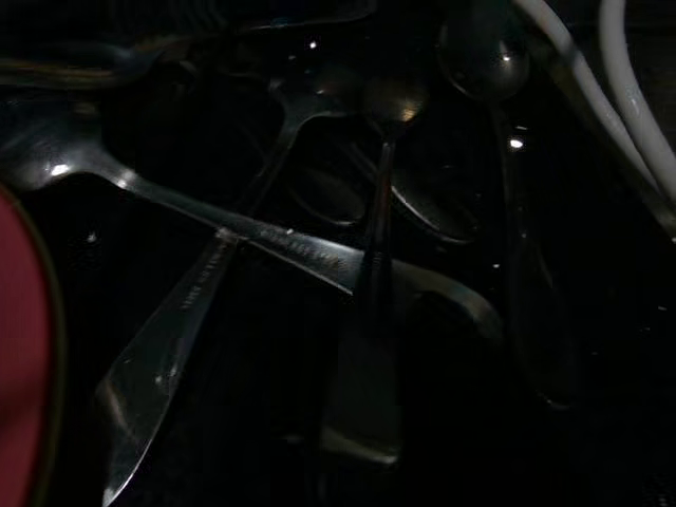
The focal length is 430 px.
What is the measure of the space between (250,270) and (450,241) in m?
0.06

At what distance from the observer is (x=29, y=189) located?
0.429 feet

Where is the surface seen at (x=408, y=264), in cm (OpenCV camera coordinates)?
(1.6, 0.3, 10.7)

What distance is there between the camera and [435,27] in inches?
8.12

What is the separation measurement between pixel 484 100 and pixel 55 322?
0.534 ft

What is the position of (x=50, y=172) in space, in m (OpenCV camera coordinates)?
(-0.092, -0.025, 0.135)

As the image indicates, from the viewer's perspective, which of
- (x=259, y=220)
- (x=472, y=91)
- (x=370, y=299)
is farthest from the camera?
(x=472, y=91)

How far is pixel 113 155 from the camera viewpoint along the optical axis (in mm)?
142

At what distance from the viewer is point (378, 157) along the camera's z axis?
0.494 ft

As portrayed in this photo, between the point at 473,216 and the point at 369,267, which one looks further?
the point at 473,216

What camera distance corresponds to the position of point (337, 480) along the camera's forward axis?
62mm

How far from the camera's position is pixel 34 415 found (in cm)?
8.1

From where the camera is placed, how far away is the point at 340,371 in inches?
3.11

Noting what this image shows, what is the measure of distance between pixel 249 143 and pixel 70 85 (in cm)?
7.3

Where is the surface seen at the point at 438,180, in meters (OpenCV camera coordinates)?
(0.033, -0.025, 0.147)

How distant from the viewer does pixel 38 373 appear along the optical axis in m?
0.09

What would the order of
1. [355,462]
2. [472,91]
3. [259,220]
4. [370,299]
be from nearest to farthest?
[355,462]
[370,299]
[259,220]
[472,91]

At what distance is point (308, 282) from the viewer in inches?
4.23

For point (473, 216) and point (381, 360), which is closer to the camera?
point (381, 360)

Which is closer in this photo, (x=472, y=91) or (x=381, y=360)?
(x=381, y=360)

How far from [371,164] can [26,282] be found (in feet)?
0.34

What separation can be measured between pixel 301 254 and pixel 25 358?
6.2cm

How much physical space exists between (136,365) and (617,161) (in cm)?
18.2
